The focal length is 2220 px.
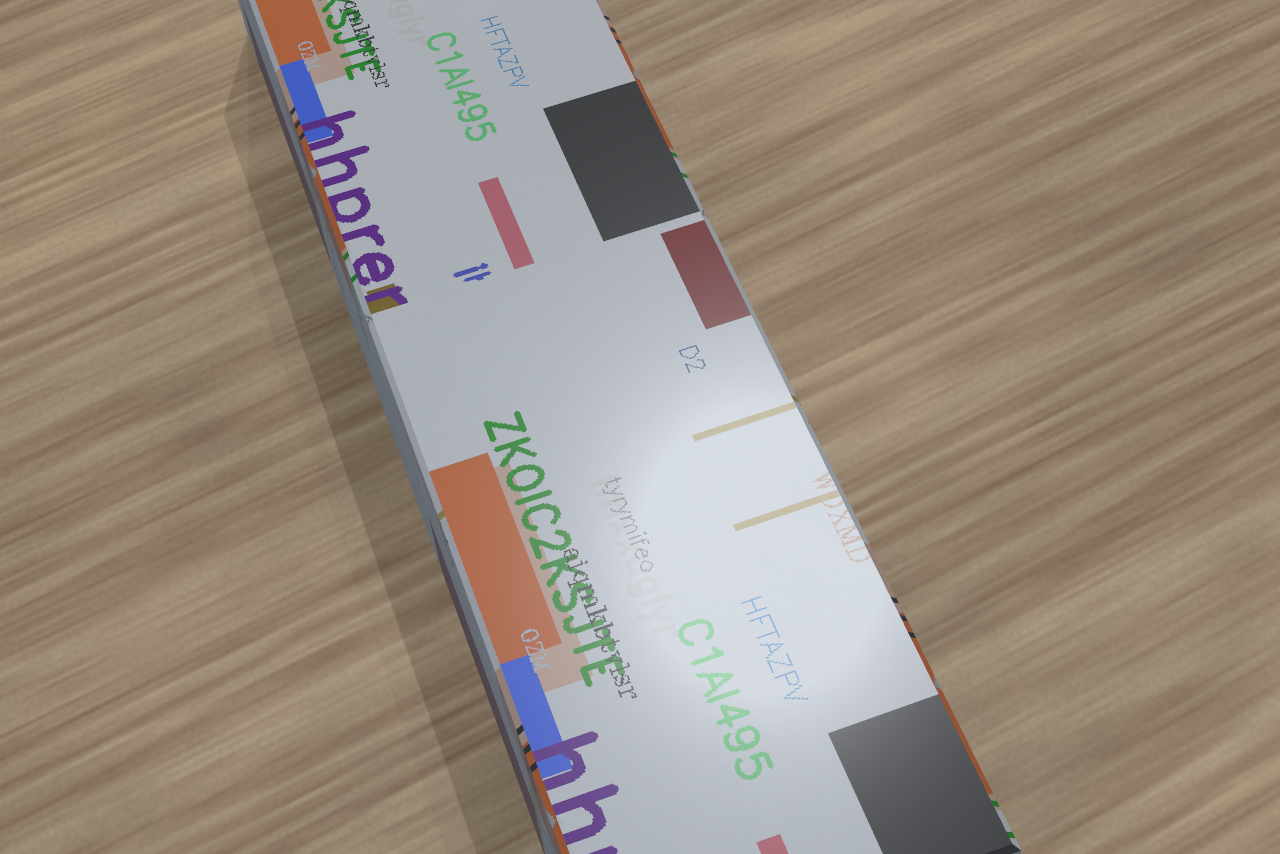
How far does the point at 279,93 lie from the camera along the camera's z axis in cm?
33.0

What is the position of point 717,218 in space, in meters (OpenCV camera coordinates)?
(0.012, -0.033, 0.347)

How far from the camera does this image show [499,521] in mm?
276

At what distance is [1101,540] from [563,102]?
9.8 cm

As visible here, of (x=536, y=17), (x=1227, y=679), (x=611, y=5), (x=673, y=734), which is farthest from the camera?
(x=611, y=5)

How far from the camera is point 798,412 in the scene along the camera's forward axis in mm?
282

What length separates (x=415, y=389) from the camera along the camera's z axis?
0.288 m

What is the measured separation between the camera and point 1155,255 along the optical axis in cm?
33.8

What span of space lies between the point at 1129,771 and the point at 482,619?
0.089 metres

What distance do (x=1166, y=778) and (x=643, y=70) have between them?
14.6 centimetres

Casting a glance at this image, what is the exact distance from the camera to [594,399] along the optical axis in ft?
0.936

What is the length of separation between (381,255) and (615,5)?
0.093 metres

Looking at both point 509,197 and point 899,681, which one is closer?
point 899,681

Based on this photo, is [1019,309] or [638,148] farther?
[1019,309]

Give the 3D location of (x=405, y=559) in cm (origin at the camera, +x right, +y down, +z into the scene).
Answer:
(-3.3, 1.9, 31.5)

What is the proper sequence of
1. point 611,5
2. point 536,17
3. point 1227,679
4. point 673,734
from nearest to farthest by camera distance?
point 673,734 < point 1227,679 < point 536,17 < point 611,5

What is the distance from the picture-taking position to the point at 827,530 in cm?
27.2

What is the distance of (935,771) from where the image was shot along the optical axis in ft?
0.832

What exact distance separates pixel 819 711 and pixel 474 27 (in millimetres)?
121

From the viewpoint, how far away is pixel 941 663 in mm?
301

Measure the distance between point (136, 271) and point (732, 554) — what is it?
0.407 ft

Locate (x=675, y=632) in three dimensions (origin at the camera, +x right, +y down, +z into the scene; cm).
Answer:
(0.4, 2.5, 26.6)

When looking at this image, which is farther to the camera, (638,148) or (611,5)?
(611,5)
